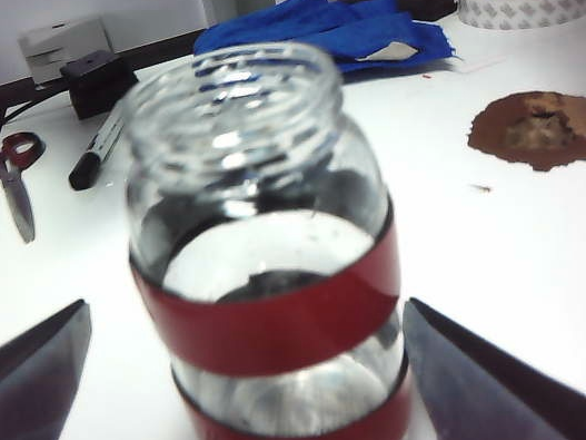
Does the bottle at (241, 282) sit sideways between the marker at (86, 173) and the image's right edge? Yes.
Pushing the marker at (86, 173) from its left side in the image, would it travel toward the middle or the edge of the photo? The middle.
